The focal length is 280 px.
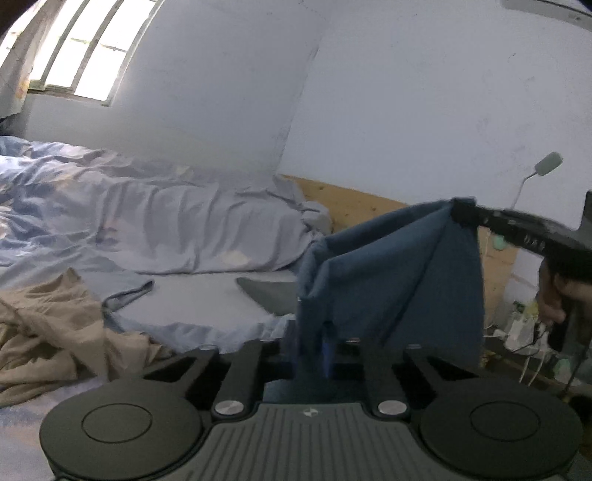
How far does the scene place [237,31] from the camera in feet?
3.85

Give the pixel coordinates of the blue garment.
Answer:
(392, 274)

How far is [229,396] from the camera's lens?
64 mm

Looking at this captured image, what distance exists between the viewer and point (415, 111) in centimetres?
115.2

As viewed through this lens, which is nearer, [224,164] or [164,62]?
[164,62]

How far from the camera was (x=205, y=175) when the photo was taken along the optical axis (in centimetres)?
121.7

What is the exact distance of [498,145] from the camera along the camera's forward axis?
904 millimetres

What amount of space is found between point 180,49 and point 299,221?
1.15 metres

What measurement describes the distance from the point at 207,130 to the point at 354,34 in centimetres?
119.1

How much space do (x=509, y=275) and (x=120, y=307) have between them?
118.6 cm

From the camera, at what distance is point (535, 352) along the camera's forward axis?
0.62m

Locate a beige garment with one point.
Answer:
(48, 333)

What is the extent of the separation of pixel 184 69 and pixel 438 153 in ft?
4.42

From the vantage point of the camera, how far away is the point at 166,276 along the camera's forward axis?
64.7 centimetres

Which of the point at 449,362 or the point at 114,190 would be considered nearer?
the point at 449,362

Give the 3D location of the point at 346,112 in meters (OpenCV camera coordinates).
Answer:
(0.213, -0.841, 1.419)

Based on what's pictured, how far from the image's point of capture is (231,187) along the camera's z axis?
3.945 ft

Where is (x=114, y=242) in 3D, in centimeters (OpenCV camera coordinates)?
(-57.1, -4.9, 66.2)

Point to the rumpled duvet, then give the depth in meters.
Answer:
(148, 215), 0.800 meters

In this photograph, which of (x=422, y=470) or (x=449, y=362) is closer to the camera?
(x=422, y=470)
